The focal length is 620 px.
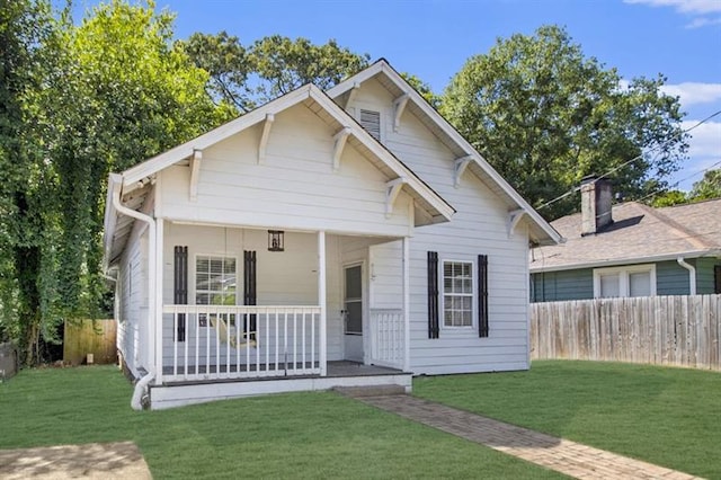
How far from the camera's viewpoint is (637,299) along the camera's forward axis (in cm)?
1495

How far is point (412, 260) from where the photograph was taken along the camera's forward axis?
12016mm

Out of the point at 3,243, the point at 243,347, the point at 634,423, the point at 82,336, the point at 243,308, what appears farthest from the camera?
the point at 82,336

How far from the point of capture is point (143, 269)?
10102 millimetres

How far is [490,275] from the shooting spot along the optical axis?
1289 cm

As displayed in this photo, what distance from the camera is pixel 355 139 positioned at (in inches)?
373

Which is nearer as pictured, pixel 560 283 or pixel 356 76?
pixel 356 76

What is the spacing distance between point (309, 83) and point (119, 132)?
1018 centimetres

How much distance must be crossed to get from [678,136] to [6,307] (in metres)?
30.7

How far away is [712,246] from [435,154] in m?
7.88

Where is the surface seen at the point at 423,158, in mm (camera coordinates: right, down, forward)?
(1286, -1680, 12672)

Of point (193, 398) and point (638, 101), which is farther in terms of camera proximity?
point (638, 101)

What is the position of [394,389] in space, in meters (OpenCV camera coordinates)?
(0.52, 2.28, 9.39)

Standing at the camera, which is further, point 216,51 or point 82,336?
point 216,51

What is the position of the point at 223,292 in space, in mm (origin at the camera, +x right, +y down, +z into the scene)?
(-2449, 937, 11023)

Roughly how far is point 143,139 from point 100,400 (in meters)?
9.99

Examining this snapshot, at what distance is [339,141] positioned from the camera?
9398 millimetres

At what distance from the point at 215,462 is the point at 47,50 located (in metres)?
14.0

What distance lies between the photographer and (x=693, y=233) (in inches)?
651

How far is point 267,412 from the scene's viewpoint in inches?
296

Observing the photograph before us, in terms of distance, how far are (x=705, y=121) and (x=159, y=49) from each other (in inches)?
671

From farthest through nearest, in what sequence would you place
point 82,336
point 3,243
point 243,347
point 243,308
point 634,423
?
point 82,336 → point 3,243 → point 243,347 → point 243,308 → point 634,423

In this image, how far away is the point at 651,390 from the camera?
9844 mm
